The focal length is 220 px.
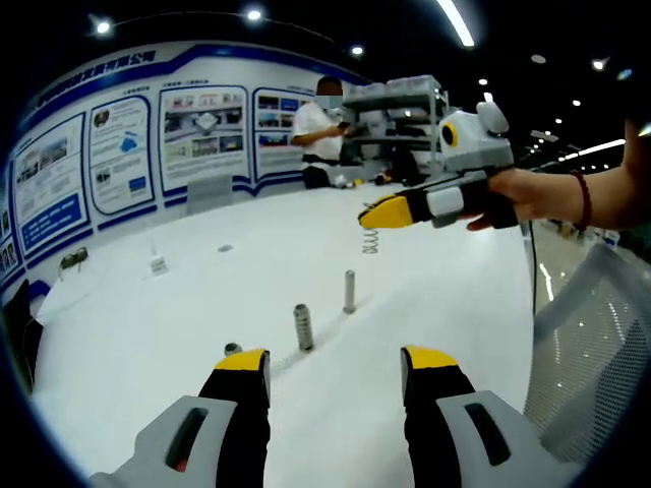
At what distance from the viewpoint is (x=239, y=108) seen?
175.5cm

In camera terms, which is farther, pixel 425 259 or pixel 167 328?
pixel 425 259

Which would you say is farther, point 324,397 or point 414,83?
point 414,83

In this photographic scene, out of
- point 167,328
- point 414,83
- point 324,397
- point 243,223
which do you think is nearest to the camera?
point 324,397

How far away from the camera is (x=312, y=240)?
51.4 centimetres

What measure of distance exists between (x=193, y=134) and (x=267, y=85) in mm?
1001

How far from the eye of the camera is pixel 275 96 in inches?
77.62

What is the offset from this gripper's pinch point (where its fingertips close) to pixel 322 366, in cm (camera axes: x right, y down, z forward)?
(-1.2, 6.0, 7.9)

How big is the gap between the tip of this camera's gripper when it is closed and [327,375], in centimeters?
9.3

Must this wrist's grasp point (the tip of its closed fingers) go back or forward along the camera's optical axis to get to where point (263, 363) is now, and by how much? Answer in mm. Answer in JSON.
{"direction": "back", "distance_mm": 25}

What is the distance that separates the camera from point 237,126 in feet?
6.002

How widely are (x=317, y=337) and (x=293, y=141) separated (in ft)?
5.182

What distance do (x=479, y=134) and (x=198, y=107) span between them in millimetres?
2306

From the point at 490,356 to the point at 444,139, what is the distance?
0.824 feet

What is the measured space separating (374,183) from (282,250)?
137.5 cm

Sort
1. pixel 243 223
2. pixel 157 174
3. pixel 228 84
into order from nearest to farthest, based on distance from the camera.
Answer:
pixel 243 223 < pixel 157 174 < pixel 228 84

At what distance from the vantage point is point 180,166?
1565 mm

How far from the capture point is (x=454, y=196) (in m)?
0.160

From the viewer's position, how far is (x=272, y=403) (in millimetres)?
151

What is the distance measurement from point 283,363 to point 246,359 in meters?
0.123

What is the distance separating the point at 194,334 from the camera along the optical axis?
0.220 meters

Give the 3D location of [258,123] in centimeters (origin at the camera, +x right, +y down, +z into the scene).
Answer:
(-79.3, -138.0, 198.5)

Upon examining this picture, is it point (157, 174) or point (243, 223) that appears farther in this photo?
point (157, 174)

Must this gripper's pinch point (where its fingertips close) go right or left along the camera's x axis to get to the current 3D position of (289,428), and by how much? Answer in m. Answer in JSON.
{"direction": "left", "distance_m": 0.038}

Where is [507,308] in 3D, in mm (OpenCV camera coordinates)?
(270, 91, 240)

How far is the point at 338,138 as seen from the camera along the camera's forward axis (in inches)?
63.43

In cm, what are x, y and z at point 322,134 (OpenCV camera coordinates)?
(-6.1, -85.3, 144.8)
